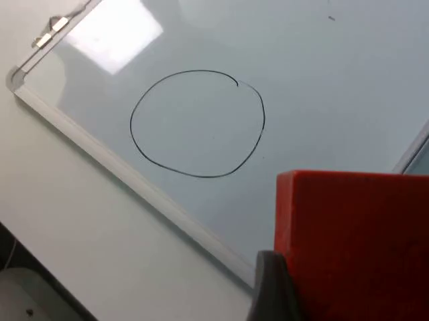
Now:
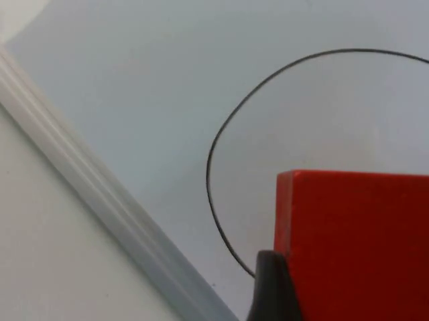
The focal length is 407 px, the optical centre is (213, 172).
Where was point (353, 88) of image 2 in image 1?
[185, 84]
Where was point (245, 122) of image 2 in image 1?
[144, 105]
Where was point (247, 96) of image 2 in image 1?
[143, 95]
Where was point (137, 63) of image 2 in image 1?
[97, 90]
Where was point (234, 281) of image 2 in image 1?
[146, 167]
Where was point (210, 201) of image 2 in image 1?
[132, 137]
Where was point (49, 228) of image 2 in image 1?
[65, 164]
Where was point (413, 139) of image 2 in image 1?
[211, 99]
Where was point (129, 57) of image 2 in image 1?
[93, 89]
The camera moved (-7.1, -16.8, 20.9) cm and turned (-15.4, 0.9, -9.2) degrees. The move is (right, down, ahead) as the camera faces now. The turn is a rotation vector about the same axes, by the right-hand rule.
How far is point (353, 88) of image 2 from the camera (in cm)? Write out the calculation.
In image 1: (185, 84)
Lens distortion: small
Without the rotation = (185, 84) rotated by (15.4, -0.9, 9.2) degrees = (201, -45)
Disparity in x = 201 - 353 = -152 px
Pixels from centre = 201 - 213 = -12 px
Depth = (focal length * move right - pixels from centre * move ahead) / disparity = (407 * (-7.1) - (-12) * 20.9) / (-152) = (-2889.7 - (-250.8)) / (-152) = -2638.9 / (-152) = 17.4 cm
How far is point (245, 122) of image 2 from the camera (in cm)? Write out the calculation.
In image 1: (144, 105)
Lens distortion: small
Without the rotation = (144, 105) rotated by (15.4, -0.9, 9.2) degrees = (153, -28)
Disparity in y = -28 - 122 = -150 px
Pixels from centre = -28 - 172 = -200 px
Depth = (focal length * move down - pixels from centre * move ahead) / disparity = (407 * (-16.8) - (-200) * 20.9) / (-150) = (-6837.6 - (-4180)) / (-150) = -2657.6 / (-150) = 17.7 cm
